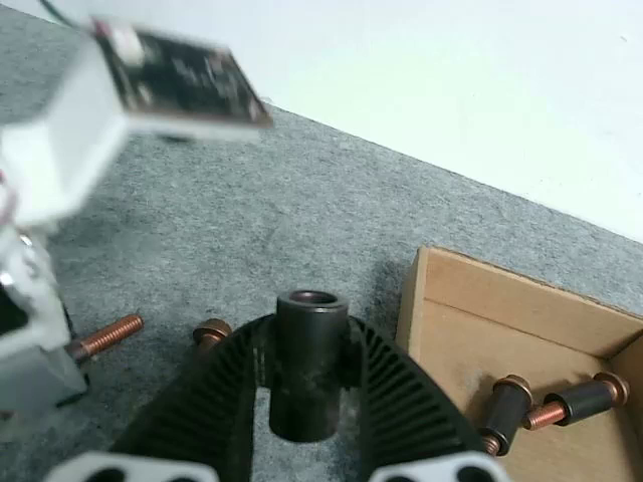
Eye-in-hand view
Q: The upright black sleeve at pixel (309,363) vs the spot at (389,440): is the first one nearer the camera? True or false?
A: false
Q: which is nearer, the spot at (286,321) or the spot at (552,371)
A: the spot at (286,321)
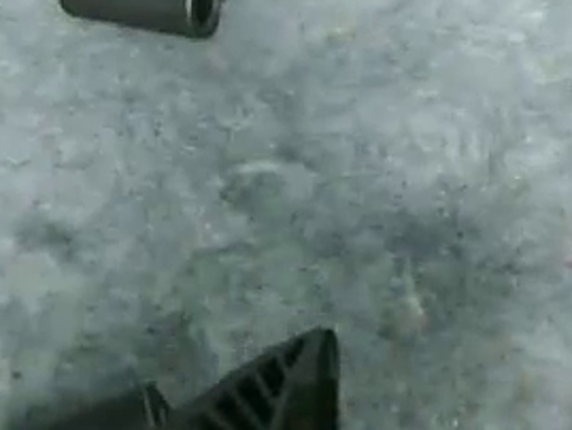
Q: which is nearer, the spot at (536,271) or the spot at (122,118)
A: the spot at (536,271)
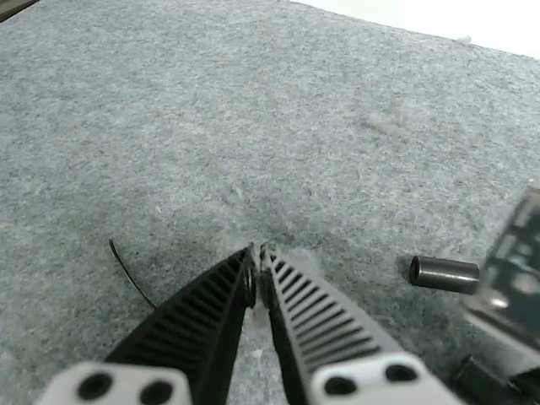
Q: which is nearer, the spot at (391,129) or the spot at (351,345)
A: the spot at (351,345)
